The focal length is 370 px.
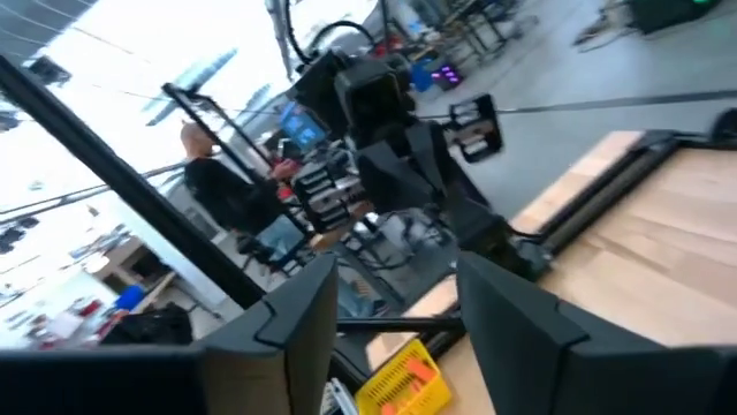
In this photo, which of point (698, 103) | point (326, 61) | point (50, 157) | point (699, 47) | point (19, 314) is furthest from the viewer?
point (19, 314)

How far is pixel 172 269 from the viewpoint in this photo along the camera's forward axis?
533.3 cm

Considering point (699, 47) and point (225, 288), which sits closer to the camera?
point (225, 288)

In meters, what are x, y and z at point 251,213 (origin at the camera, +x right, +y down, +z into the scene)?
(-0.639, 0.047, 2.072)

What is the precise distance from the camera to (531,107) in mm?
3577

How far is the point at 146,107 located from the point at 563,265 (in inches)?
178.92

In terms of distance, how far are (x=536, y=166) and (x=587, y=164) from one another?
2046 millimetres

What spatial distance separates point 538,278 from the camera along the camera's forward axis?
2.138ft

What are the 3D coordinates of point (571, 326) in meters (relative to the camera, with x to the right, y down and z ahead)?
(0.035, 0.021, 0.064)

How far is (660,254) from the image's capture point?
1.723 ft

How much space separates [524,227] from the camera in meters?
0.792

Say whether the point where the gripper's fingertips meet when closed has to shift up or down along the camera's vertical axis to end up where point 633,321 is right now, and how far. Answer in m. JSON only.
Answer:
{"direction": "down", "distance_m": 0.131}

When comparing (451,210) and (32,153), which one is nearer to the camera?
(451,210)

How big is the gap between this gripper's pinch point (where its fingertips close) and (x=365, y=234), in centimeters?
323.8

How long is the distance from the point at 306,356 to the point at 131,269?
6000 millimetres

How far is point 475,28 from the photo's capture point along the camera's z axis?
586.4 centimetres

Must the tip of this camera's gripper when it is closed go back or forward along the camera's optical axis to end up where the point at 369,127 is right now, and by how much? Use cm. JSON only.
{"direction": "forward", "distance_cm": 22.1}

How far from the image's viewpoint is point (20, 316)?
163.57 inches

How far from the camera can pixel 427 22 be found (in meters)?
5.686

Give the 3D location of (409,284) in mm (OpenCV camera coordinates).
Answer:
(252, 470, 2235)

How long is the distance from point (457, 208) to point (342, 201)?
0.366 metres

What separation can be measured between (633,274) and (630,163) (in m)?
0.263

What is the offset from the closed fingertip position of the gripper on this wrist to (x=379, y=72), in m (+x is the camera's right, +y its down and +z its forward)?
(0.000, -0.129, 0.202)

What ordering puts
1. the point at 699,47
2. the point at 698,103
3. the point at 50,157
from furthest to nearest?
the point at 50,157 → the point at 699,47 → the point at 698,103

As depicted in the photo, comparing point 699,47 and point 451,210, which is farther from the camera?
point 699,47

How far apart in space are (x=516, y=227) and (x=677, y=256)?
0.322 m

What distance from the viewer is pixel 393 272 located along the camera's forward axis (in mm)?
2482
